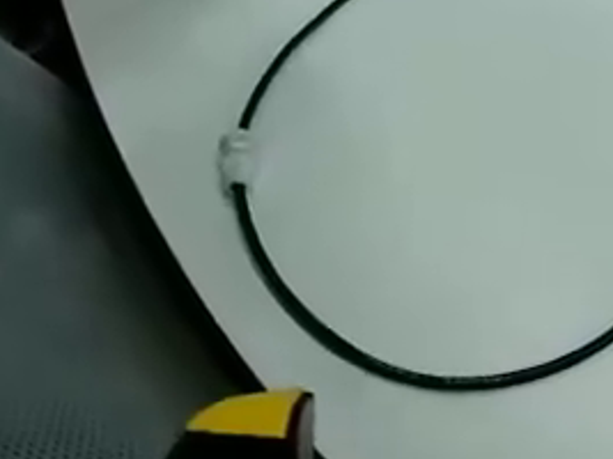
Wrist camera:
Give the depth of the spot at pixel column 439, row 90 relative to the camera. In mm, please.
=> 276 millimetres.
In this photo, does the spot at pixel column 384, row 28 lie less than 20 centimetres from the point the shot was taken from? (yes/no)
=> no
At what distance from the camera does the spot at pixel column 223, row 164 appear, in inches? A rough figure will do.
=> It's 10 inches away.
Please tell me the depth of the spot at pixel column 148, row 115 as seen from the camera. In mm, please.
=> Around 312 millimetres.
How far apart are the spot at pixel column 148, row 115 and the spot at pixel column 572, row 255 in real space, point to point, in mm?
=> About 275 millimetres, straight-line.
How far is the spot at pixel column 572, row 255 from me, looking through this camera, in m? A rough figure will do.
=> About 0.21 metres from the camera.
